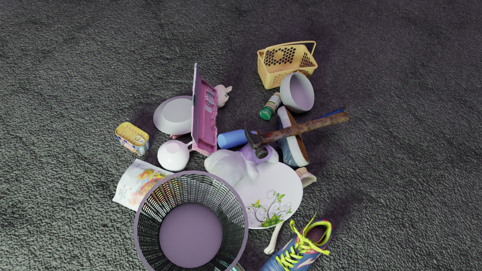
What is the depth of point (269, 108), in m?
1.129
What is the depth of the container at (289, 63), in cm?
118.7
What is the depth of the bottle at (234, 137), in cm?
105.9
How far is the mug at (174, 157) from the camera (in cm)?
99.6
